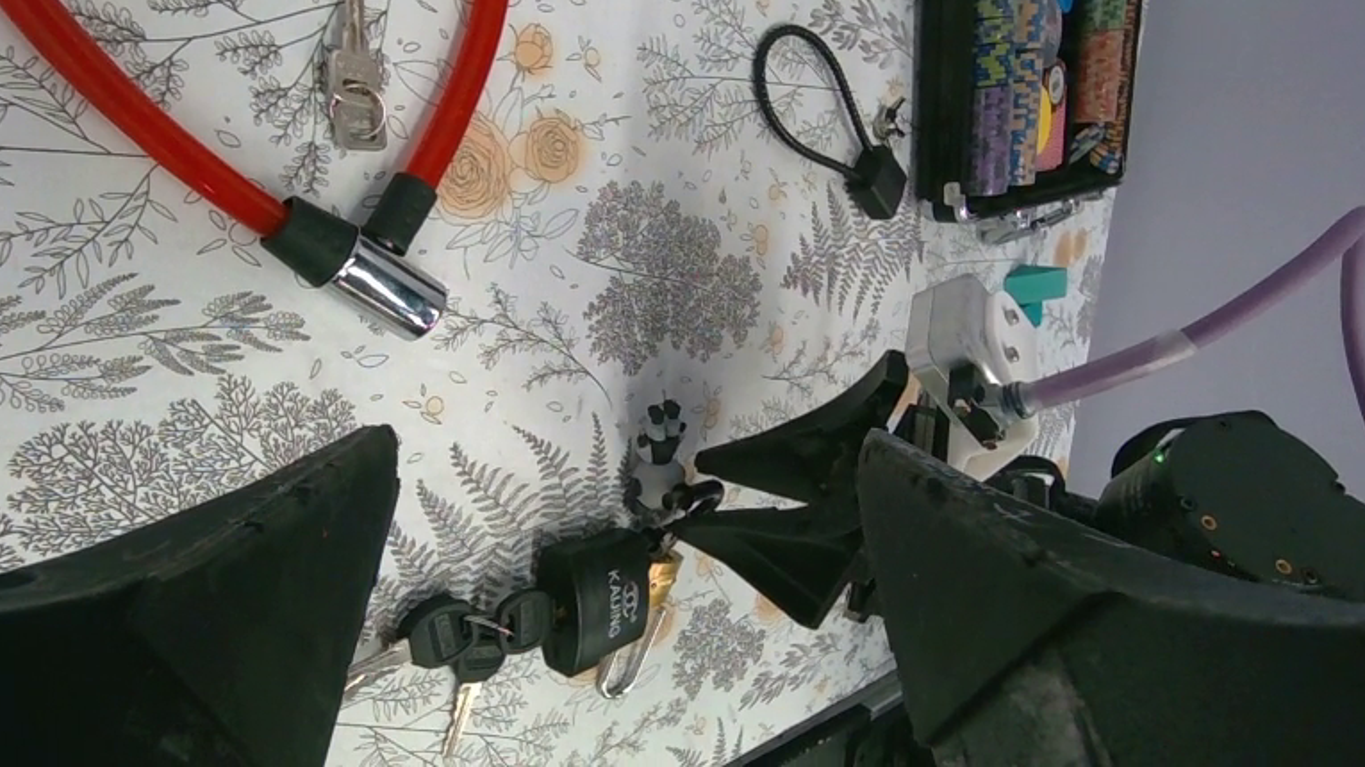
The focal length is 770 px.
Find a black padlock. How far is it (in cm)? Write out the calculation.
Location: (593, 569)
Endpoints: (593, 536), (593, 666)
Apparent size = 666 − 536 = 130 px
True size ≈ 5.8 cm
Distance from the camera = focal length × true size / apparent size = 770 × 5.8 / 130 = 34.4 cm
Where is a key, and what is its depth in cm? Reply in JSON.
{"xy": [357, 111], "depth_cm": 25.8}
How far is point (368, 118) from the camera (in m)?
0.26
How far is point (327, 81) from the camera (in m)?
0.25
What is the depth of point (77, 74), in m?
0.20
